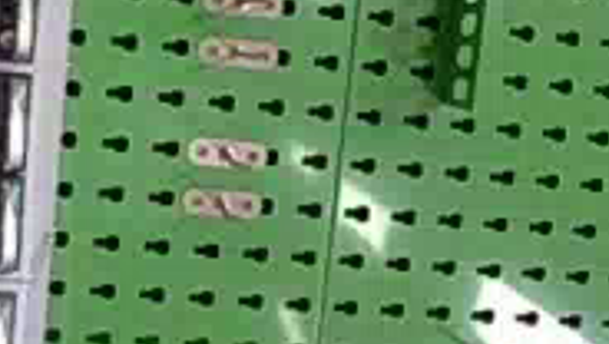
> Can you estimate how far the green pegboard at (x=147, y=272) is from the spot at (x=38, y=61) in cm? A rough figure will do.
31
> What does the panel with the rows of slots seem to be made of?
Painted metal
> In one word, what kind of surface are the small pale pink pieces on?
Pegboard
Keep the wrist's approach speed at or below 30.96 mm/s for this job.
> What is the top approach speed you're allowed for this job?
30.96 mm/s
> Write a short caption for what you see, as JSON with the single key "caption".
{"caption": "A green panel with rows of dark keyhole-shaped slots and a few small pale pink pieces on it"}
